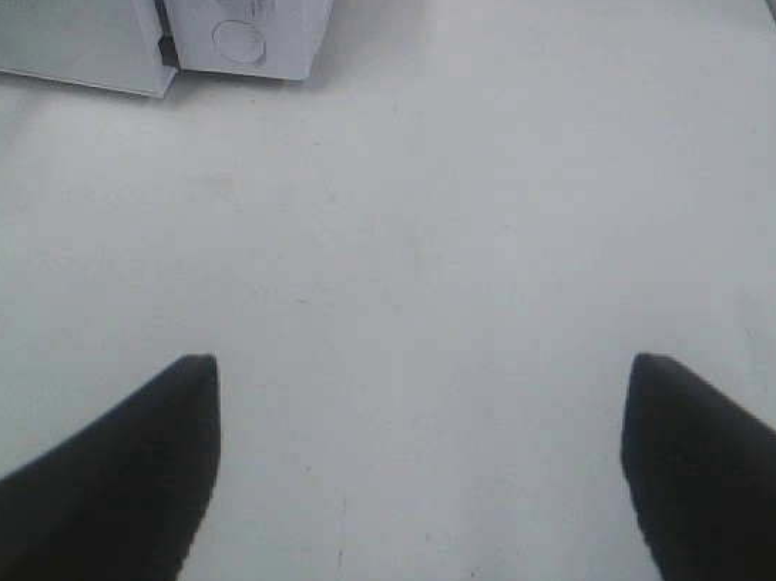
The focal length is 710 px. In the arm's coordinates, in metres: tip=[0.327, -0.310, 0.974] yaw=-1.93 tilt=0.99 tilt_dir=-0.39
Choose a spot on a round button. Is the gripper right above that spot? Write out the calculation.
Round button: pixel (241, 42)
Where the gripper would land: below the picture
Offset right in the picture: about -0.110 m
Offset up in the picture: about 0.344 m
Picture right, in the arm's axes = (cos(yaw), sin(yaw)) = (cos(-1.93), sin(-1.93)) = (-0.352, -0.936)
Picture up, in the arm's axes = (-sin(yaw), cos(yaw)) = (0.936, -0.352)
Move = offset right * picture right + offset up * picture up = -0.110 * (-0.352, -0.936) + 0.344 * (0.936, -0.352) = (0.361, -0.018) m
New position = tip + move = (0.327, -0.310) + (0.361, -0.018) = (0.688, -0.328) m
Length of the move = sqrt(0.361^2 + (-0.018)^2) = 0.361 m
Lined up (within 0.02 m)? 0.361 >= 0.02, so no
